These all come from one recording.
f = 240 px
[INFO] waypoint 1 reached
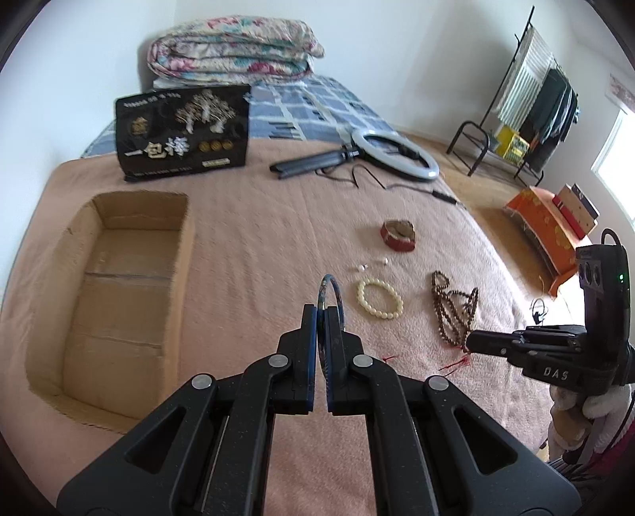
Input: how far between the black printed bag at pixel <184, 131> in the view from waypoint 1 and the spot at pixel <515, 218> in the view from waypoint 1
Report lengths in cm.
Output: 187.9
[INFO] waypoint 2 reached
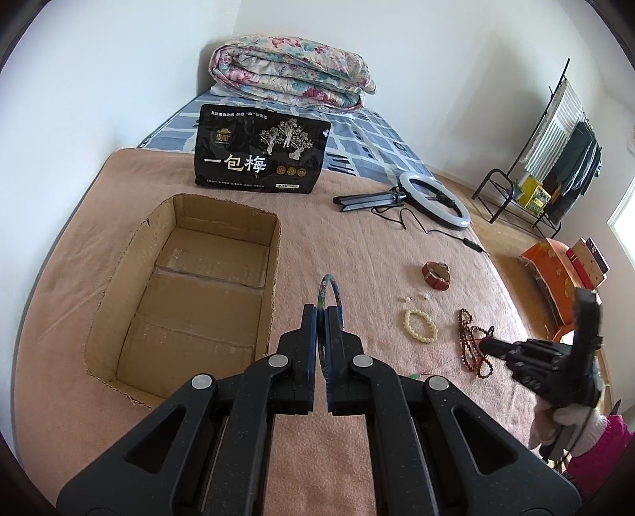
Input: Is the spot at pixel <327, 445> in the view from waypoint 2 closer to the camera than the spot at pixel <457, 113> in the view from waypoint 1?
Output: yes
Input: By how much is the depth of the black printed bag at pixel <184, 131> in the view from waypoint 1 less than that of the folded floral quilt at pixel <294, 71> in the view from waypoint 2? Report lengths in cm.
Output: 51.3
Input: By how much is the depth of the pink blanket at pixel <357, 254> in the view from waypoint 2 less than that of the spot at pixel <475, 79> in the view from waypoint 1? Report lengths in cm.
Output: 94.6
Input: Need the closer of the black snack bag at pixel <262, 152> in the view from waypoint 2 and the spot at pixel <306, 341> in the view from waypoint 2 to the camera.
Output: spot at pixel <306, 341> in the view from waypoint 2
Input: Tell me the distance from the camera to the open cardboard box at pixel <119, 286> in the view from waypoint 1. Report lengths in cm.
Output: 21.6
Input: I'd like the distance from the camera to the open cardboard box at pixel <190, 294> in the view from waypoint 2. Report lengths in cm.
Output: 26.7
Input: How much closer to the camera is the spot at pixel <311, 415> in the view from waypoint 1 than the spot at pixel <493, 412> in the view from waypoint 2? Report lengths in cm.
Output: 6.1
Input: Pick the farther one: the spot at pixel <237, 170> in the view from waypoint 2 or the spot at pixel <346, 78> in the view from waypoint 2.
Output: spot at pixel <346, 78> in the view from waypoint 2
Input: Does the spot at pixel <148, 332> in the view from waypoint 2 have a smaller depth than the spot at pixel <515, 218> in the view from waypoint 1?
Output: yes
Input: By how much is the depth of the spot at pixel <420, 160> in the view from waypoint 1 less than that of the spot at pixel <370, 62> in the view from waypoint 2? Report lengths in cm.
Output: 53.7
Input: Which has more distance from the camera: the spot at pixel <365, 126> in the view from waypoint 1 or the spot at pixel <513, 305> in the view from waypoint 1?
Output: spot at pixel <365, 126> in the view from waypoint 1
